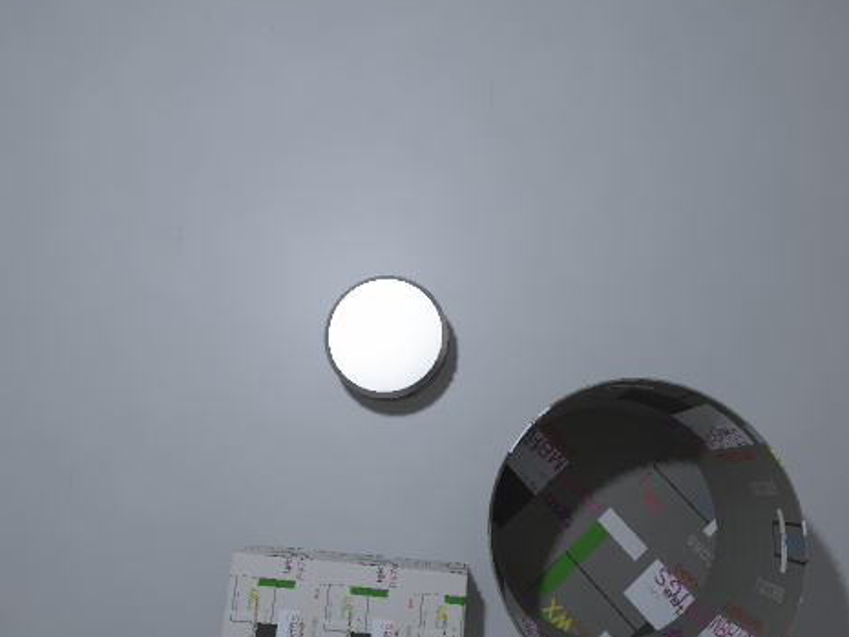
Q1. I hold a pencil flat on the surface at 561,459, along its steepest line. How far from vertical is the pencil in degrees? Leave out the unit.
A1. 90

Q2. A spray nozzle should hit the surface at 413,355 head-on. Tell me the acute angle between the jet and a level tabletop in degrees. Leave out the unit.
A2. 90

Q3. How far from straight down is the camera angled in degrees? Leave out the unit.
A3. 11

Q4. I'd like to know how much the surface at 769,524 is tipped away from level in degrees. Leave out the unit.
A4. 87

